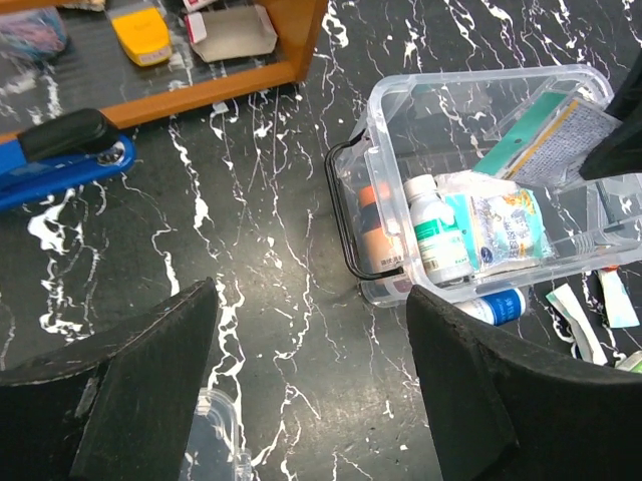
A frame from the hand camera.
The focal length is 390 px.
The medicine kit near column 435, row 124 is not as close as the blue stapler near column 76, row 149 to which side edge of the photo, right or left? left
With pixel x growing to the right, is the x of the medicine kit near column 435, row 124 minus the x of the blue stapler near column 76, row 149 negative or positive? positive
